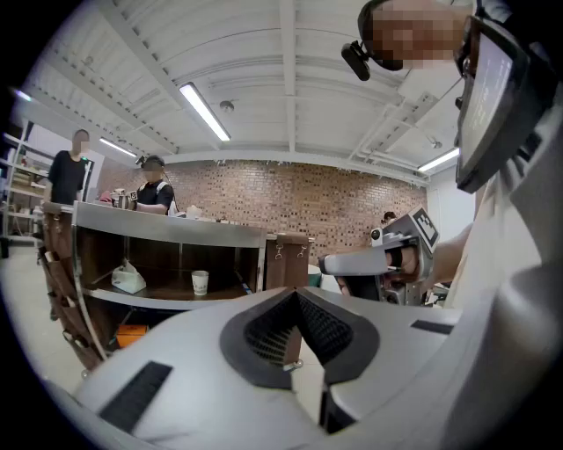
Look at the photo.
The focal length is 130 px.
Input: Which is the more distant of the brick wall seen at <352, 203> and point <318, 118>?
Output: The brick wall seen at <352, 203>
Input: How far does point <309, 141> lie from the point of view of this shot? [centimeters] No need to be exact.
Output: 230 centimeters
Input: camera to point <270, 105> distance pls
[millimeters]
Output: 1520 millimeters
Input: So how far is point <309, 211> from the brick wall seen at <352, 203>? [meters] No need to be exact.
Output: 0.87 meters
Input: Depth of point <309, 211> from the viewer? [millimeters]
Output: 2423 millimeters
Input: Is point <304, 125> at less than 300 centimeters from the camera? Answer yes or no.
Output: Yes
